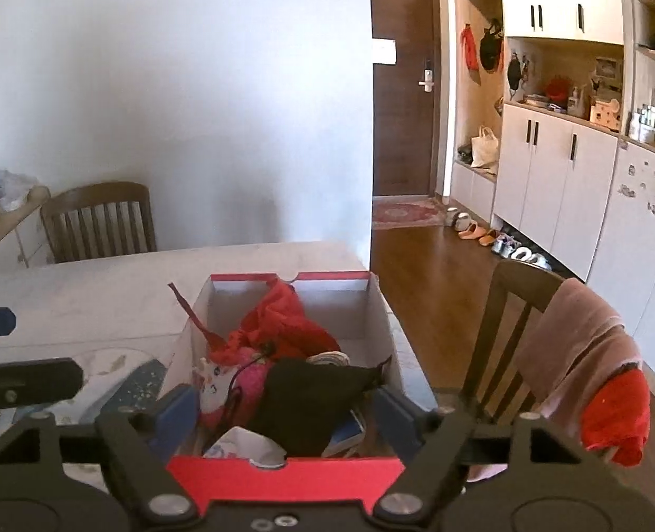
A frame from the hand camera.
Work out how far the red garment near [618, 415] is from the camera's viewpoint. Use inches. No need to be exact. 14 in.
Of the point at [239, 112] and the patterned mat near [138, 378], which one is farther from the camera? The point at [239, 112] lies farther out.
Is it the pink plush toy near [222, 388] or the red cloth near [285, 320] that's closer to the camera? Should be the pink plush toy.
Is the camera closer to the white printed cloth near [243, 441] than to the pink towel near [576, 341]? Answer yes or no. yes
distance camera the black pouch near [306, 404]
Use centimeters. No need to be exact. The depth is 32 cm.
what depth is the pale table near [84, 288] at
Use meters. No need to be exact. Estimated at 0.63 m.
